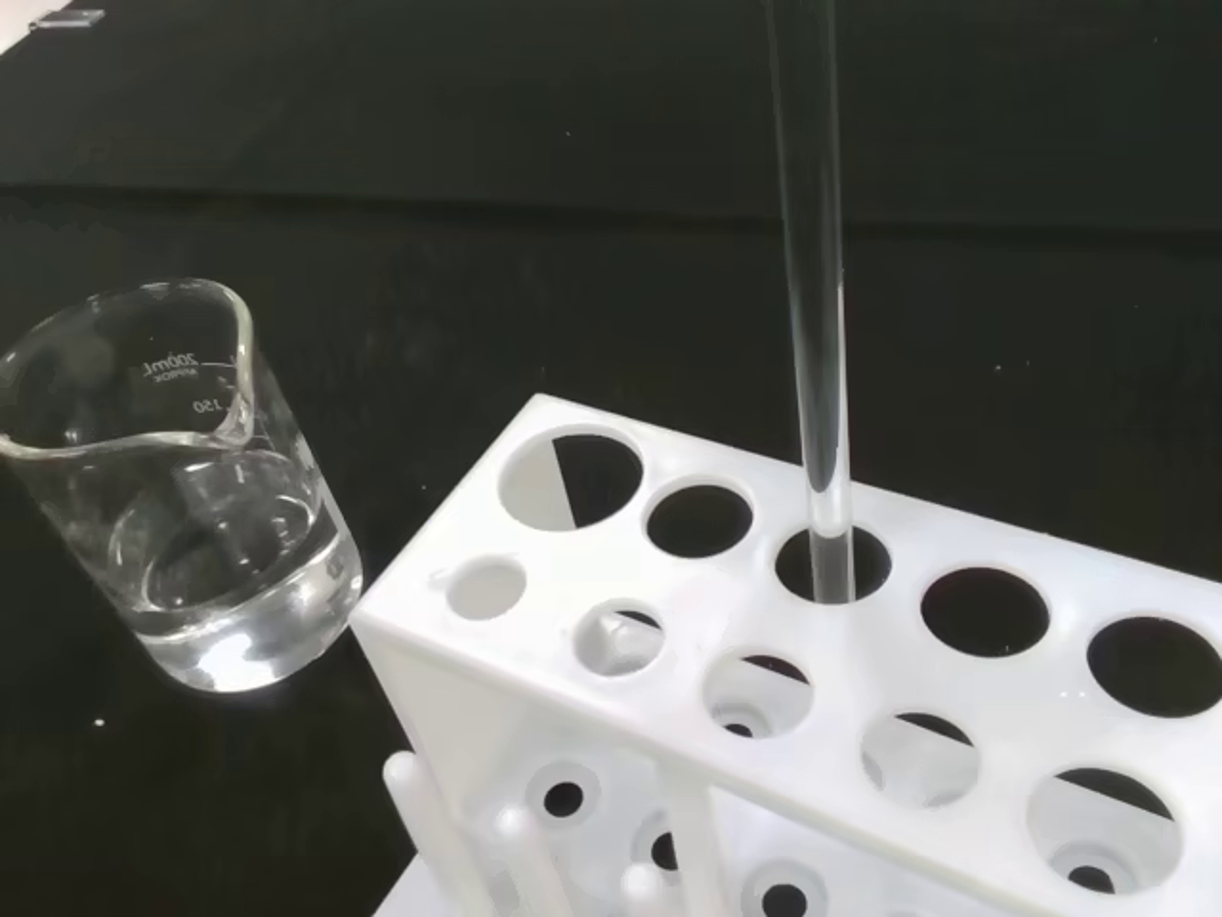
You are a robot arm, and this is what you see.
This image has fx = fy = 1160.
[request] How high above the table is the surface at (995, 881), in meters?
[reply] 0.093 meters.
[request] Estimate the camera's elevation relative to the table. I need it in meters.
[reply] 0.265 meters.
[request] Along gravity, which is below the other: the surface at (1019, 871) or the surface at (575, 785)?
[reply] The surface at (575, 785).
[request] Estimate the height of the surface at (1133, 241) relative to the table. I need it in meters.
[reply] 0.000 meters.
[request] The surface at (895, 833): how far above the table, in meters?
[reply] 0.093 meters.
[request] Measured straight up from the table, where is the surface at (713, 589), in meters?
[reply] 0.091 meters.
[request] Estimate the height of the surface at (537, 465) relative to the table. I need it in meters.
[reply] 0.082 meters.
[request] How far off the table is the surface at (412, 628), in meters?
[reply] 0.091 meters.
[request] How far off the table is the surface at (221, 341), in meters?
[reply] 0.080 meters.
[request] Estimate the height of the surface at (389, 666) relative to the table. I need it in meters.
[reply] 0.076 meters.
